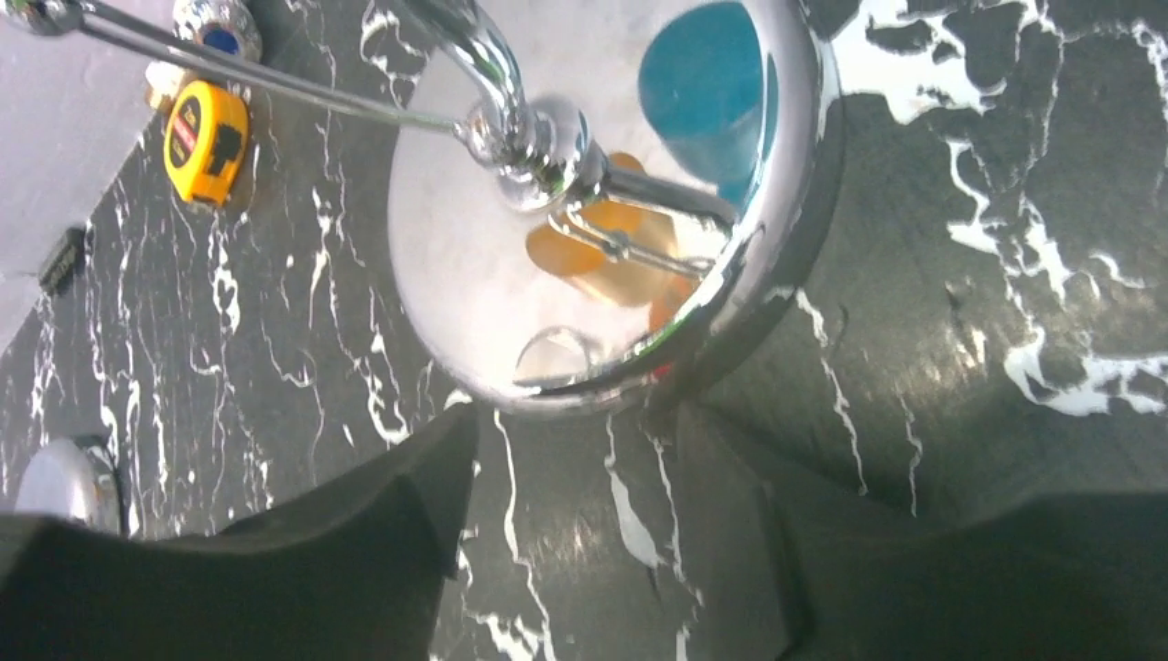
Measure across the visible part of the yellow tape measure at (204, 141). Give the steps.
Physical size ~ 6.1 cm
Opposite edges: (190, 202), (218, 88)
Size in pixels = sqrt((218 - 190)**2 + (202 - 88)**2) = 117 px
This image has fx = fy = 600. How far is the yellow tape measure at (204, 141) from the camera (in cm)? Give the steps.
Distance from the camera = focal length * physical size / size in pixels = 600 * 6.1 / 117 = 31.3 cm
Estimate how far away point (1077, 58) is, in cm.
11.5
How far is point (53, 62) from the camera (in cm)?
35.9
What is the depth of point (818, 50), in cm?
13.5
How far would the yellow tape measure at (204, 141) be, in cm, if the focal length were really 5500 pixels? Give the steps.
Distance from the camera = focal length * physical size / size in pixels = 5500 * 6.1 / 117 = 286.8 cm
